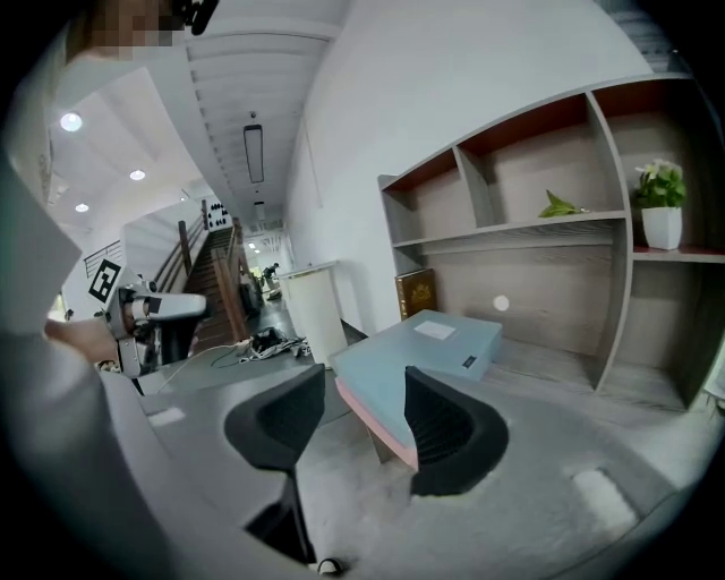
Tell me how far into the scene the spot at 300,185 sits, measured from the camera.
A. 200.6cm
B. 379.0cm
A.
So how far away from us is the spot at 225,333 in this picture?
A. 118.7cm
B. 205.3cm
B.
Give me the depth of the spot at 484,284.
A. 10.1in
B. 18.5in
B.
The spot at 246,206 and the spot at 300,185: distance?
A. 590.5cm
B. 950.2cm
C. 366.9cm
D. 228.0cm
D.
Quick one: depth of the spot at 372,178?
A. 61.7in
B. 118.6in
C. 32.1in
C.
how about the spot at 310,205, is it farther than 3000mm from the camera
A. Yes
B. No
B.
